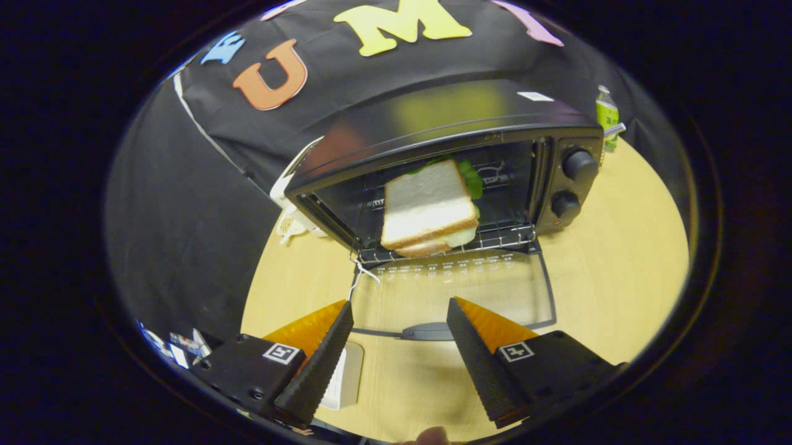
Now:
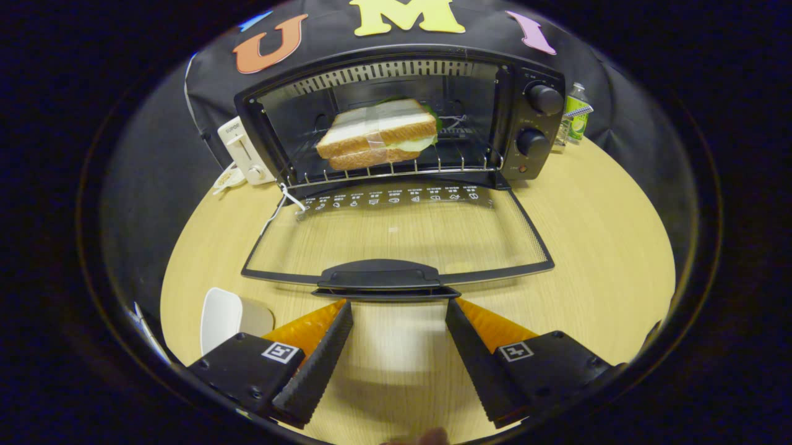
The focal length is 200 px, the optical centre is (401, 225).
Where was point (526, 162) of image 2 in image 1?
[560, 220]
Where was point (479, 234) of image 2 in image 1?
[515, 289]
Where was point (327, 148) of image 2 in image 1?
[390, 245]
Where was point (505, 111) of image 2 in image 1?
[540, 183]
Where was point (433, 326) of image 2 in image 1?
hidden
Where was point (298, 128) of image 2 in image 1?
[350, 199]
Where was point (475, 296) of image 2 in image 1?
hidden
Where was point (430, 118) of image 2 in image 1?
[472, 212]
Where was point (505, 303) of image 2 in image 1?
hidden
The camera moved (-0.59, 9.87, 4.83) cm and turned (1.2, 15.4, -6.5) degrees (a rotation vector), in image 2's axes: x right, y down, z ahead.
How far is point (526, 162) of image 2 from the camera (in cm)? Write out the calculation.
Same point in image 1: (560, 220)
Lens distortion: too large to triangulate
Estimated depth ≈ 18.9 cm
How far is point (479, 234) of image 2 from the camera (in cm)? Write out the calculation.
Same point in image 1: (515, 289)
Lens distortion: too large to triangulate
Estimated depth ≈ 18.6 cm
